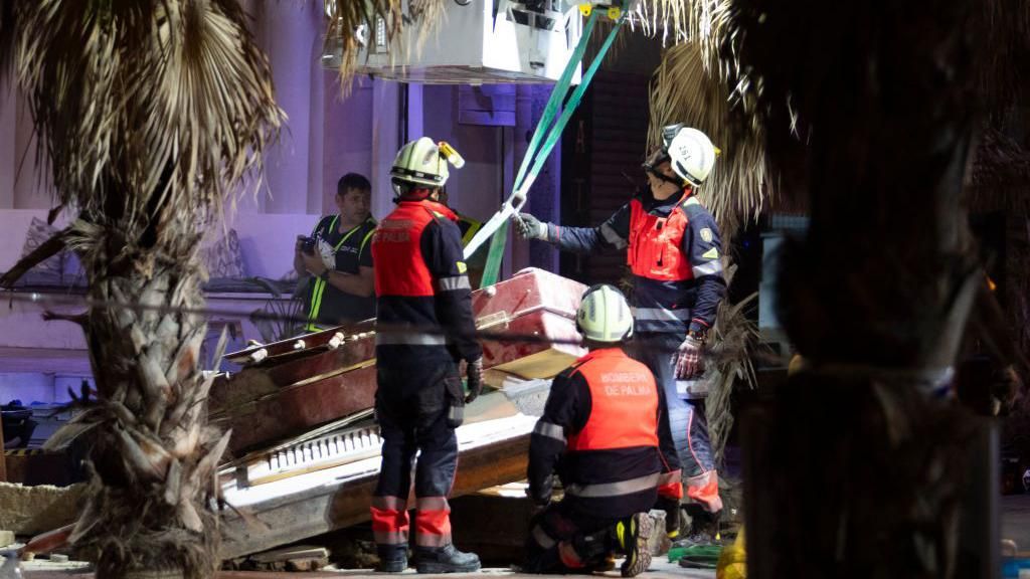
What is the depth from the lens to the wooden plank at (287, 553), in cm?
1350.8
